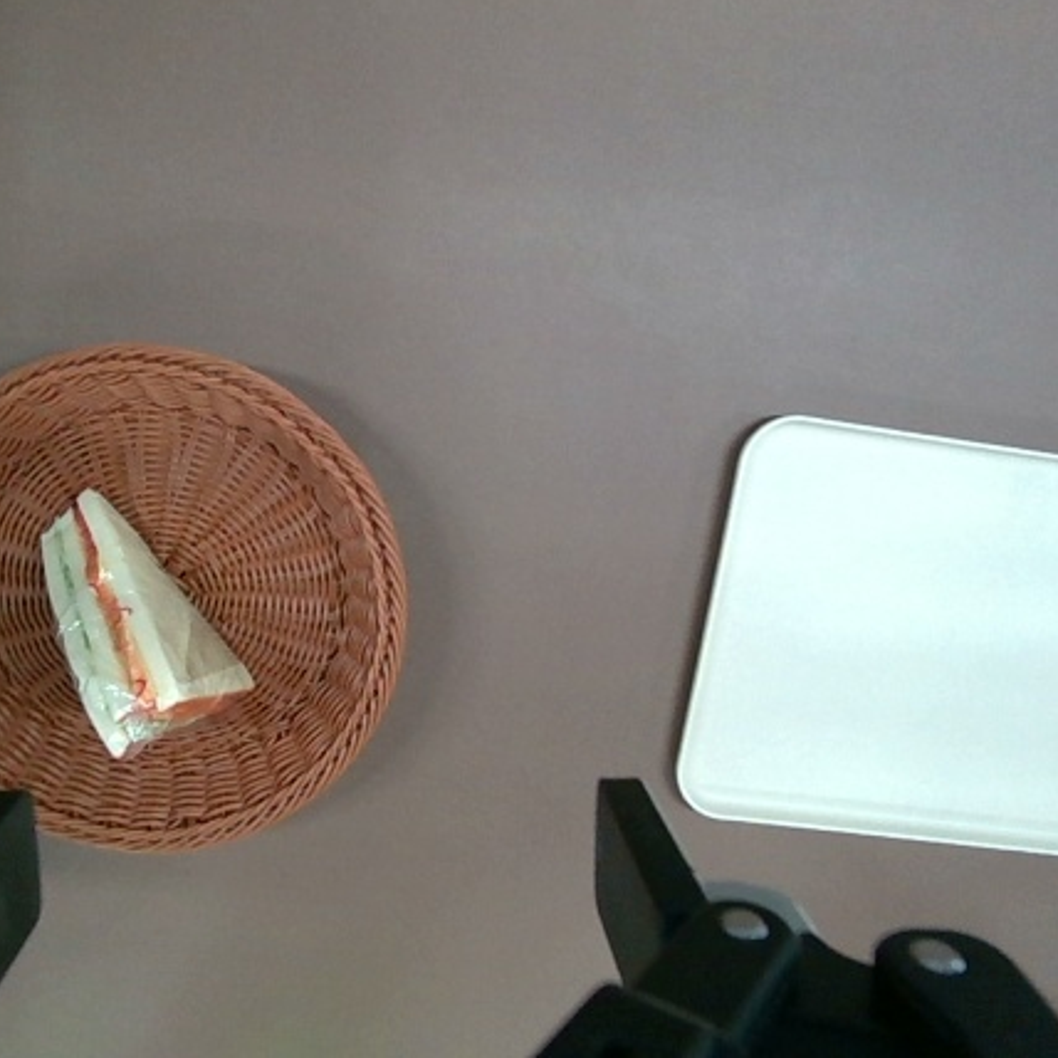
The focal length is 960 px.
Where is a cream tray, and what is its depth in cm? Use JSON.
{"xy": [955, 641], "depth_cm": 61.3}
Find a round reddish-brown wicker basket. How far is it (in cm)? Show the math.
Position in the image: (312, 490)
Opposite edges: (140, 347), (140, 849)
Apparent size = 849 − 347 = 502 px
True size ≈ 28.8 cm
Distance from the camera = focal length × true size ÷ apparent size = 960 × 28.8 ÷ 502 = 55.1 cm
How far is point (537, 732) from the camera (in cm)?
61.5
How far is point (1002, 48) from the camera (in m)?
0.555
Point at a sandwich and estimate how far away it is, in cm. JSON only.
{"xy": [134, 626], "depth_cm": 48.9}
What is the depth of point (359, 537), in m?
0.538
